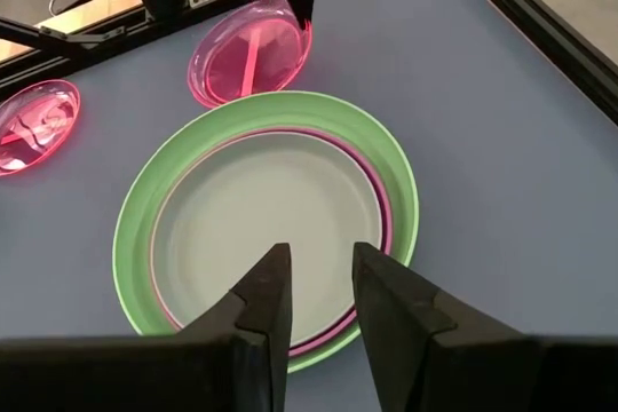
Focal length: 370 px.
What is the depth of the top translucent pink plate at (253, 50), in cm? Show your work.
Physical size ≈ 15.6 cm
Edges: (188, 66), (310, 34)
Apparent size = sqrt((310 - 188)^2 + (66 - 34)^2) = 126 px
Distance = focal length * physical size / apparent size = 370 * 15.6 / 126 = 45.8 cm
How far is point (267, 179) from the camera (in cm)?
34.3
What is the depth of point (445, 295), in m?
0.073
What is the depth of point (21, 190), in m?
0.452
